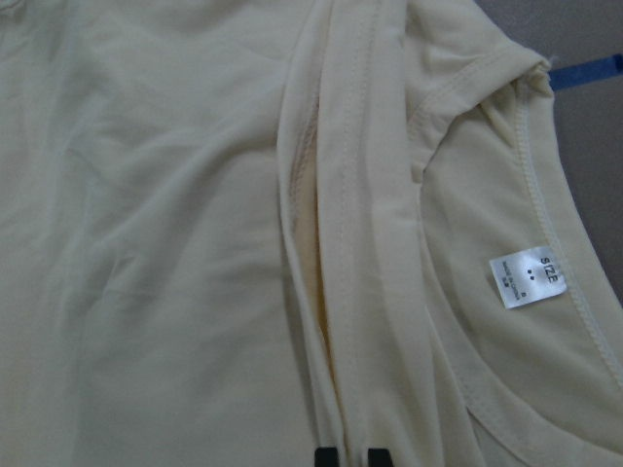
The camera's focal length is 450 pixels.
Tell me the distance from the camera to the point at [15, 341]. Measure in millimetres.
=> 227 millimeters
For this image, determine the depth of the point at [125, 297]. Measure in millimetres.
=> 222 millimeters
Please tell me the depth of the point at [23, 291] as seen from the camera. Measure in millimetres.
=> 234 millimeters
